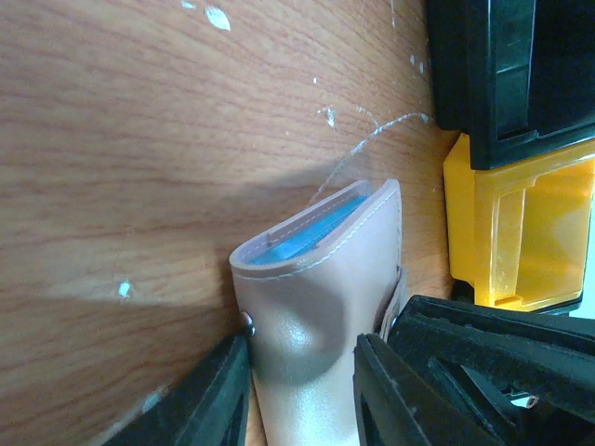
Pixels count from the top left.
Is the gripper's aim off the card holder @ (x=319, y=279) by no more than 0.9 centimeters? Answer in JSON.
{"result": false}
